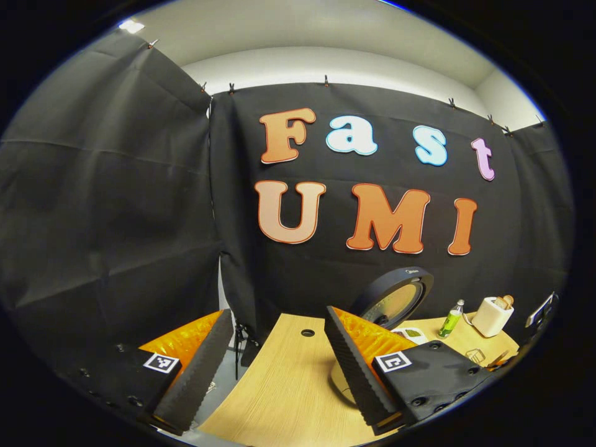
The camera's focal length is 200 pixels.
From where the picture was taken, point (185, 311) is about 649 mm away.
In this image, the depth of point (274, 216) is roughly 921 mm.
Measured point to point, point (376, 272) and point (220, 232) are 789 mm apart.
Relative to point (376, 272), point (220, 232) is further back by 146 mm.
